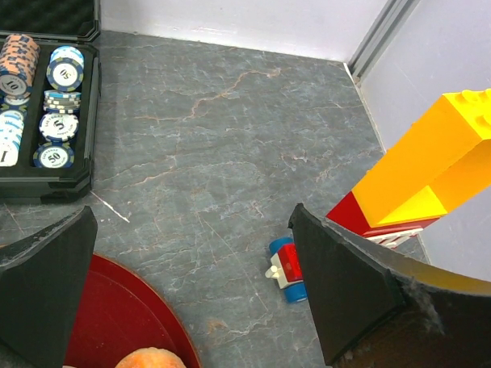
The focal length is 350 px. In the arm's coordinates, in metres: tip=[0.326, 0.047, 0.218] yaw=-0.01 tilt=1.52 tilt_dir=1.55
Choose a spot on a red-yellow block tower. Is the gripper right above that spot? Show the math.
Red-yellow block tower: at (473, 138)
Going straight down, the gripper lands at: (159, 326)
Gap right in the image ≈ 0.134 m
Gap up in the image ≈ 0.038 m
Image right, in the arm's axes = (cos(yaw), sin(yaw)) = (cos(-0.01), sin(-0.01)) = (1.000, -0.010)
Image up, in the arm's axes = (-sin(yaw), cos(yaw)) = (0.010, 1.000)
Move = gap right × image right + gap up × image up = 0.134 × (1.000, -0.010) + 0.038 × (0.010, 1.000) = (0.134, 0.037) m
Target = tip + move = (0.326, 0.047) + (0.134, 0.037) = (0.460, 0.084) m
Length of the move = √(0.134² + 0.037²) = 0.139 m
Lined up (within 0.02 m)? 0.139 ≥ 0.02, so no
